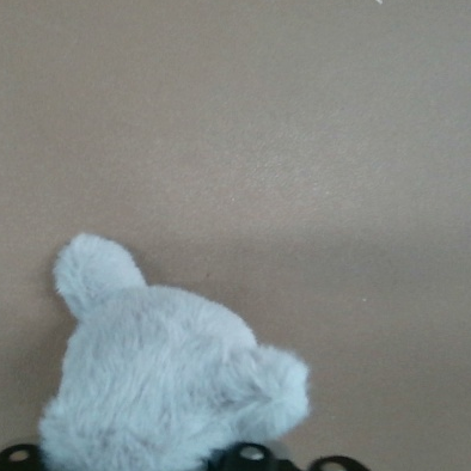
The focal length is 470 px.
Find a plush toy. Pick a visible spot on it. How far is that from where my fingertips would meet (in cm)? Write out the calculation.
Where the fingertips would meet: at (155, 433), depth ≈ 16.4 cm
Plush toy: at (171, 381), depth ≈ 12.1 cm
Forward = object depth − fingertip depth = 12.1 − 16.4 = -4.3 cm
Right of the fingertips ≈ 0.7 cm
Down from the fingertips ≈ -3.0 cm
Straight-line distance = √(forward² + right² + down²) = √((-4.3)² + 0.7² + (-3.0)²) = 5.3 cm
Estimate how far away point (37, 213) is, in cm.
17.5
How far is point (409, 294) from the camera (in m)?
0.21
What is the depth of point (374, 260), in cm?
21.0
